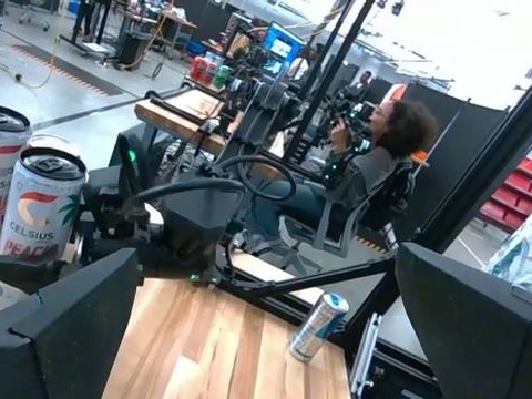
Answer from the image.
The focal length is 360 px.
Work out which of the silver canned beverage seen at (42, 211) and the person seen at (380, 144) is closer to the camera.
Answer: silver canned beverage
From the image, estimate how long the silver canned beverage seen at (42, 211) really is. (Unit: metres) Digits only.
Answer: 0.099
